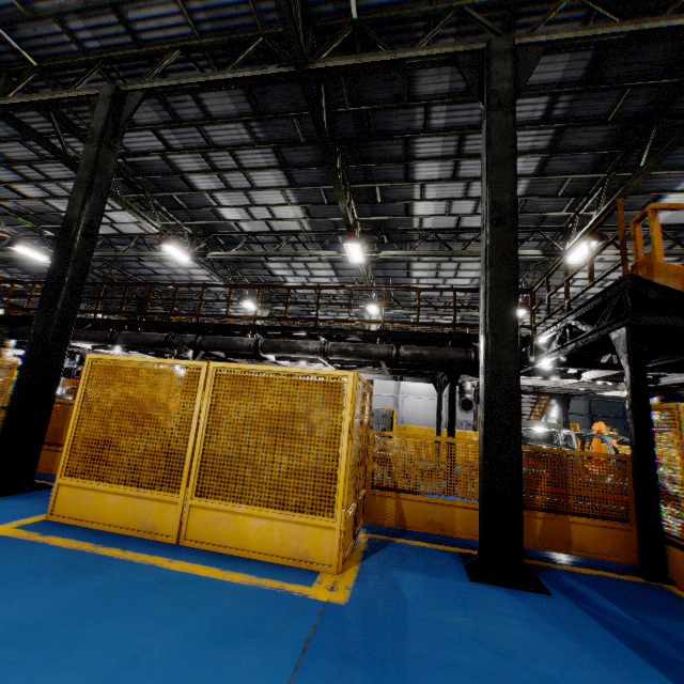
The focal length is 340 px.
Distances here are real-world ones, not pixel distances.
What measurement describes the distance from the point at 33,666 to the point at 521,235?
15.7 meters

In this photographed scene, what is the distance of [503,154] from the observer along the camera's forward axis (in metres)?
5.18

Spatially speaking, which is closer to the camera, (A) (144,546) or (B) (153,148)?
(A) (144,546)

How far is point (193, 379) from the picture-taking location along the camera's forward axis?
474 centimetres

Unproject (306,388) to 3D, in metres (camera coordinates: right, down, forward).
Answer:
(-0.45, 0.59, 4.31)

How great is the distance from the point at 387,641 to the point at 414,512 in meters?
3.01

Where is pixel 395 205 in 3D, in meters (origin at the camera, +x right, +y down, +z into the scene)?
(1.94, -4.89, 12.27)

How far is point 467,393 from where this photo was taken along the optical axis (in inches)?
508

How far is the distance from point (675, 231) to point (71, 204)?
59.6 ft

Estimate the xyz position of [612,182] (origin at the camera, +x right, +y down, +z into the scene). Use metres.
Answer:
(8.07, -4.76, 10.19)

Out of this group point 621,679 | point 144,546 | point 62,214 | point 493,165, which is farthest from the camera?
point 62,214

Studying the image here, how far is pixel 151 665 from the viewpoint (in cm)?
225

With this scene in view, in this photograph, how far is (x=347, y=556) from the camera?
13.7 ft

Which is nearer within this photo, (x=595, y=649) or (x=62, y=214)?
(x=595, y=649)

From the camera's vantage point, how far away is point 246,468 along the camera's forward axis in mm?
4332

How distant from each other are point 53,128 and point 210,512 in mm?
11528

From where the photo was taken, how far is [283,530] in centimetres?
398

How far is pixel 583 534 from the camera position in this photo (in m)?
5.09

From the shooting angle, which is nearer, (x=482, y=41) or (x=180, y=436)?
(x=180, y=436)

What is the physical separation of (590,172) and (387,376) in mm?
9094

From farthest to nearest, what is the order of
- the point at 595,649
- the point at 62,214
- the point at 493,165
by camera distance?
the point at 62,214 > the point at 493,165 > the point at 595,649

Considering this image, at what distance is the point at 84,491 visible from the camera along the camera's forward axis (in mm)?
4562

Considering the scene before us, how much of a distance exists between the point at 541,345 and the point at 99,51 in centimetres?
1241
